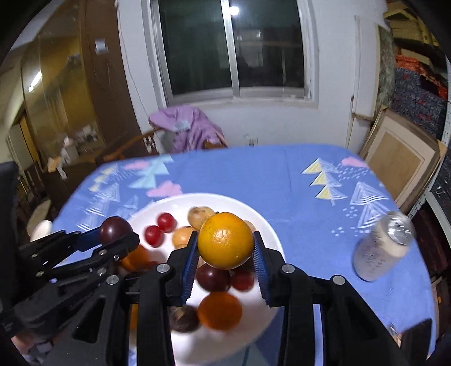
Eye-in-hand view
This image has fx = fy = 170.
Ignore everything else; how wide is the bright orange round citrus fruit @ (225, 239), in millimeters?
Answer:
About 36 millimeters.
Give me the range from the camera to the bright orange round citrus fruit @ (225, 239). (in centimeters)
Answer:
About 10.1 centimeters.
